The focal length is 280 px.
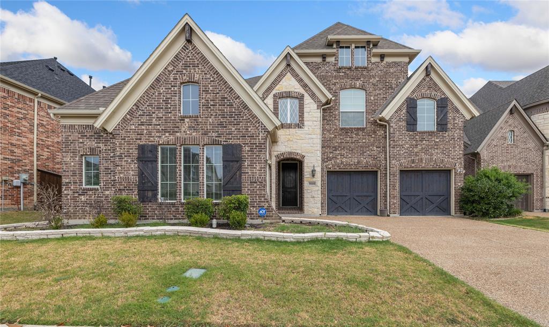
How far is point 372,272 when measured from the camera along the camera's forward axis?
17.0 feet

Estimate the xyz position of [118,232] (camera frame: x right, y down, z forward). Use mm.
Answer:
(-4490, 1987, 7965)

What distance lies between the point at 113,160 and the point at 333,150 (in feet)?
32.2

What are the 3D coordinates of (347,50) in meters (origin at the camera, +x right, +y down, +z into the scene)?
(3.92, -6.07, 14.95)

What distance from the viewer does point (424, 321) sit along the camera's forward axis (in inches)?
140

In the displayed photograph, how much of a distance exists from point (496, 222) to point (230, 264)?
39.4 ft

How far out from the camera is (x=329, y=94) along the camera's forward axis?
1325cm

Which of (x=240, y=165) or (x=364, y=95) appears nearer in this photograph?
(x=240, y=165)

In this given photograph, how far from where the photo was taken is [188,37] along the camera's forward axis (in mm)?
9633

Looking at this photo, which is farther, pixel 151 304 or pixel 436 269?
pixel 436 269

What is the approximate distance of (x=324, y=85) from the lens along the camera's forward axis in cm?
1468

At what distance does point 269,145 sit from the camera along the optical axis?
12273 mm

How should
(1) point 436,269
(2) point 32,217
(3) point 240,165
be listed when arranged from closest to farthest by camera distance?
1. (1) point 436,269
2. (3) point 240,165
3. (2) point 32,217

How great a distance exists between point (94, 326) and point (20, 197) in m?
15.2

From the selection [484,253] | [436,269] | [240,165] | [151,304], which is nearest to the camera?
[151,304]

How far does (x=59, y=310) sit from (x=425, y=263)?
6.46 meters

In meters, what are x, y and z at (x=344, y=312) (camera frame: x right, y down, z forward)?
(0.94, 2.00, 3.73)

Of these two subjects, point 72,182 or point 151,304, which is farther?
point 72,182

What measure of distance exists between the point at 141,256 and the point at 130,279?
1291 mm

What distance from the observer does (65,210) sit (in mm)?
10180

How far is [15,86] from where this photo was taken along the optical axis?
14.1 m

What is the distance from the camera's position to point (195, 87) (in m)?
10.1

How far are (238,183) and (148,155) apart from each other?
3343 mm
